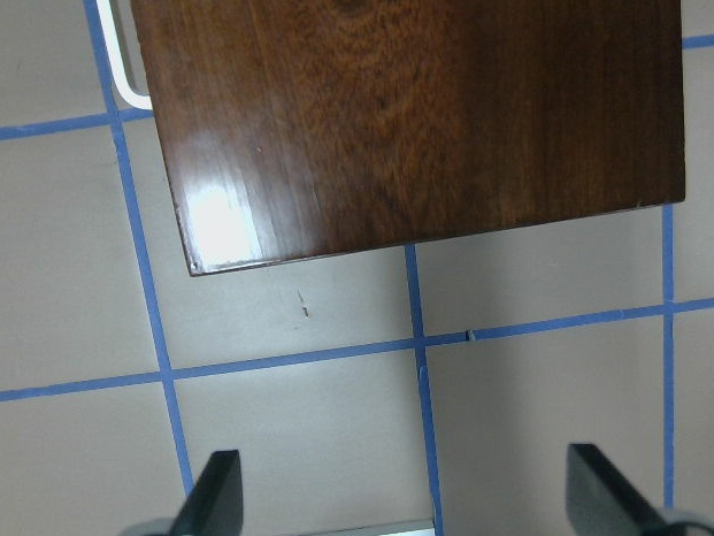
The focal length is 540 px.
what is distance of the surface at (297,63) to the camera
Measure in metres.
The depth is 0.264 m.
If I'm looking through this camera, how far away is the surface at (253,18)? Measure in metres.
About 0.259 m.
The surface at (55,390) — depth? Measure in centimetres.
51.9 cm from the camera.
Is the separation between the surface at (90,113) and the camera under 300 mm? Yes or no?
No.
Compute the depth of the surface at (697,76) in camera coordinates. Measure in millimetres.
The camera is 463 mm from the surface at (697,76).
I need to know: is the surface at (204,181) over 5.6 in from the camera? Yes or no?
Yes.
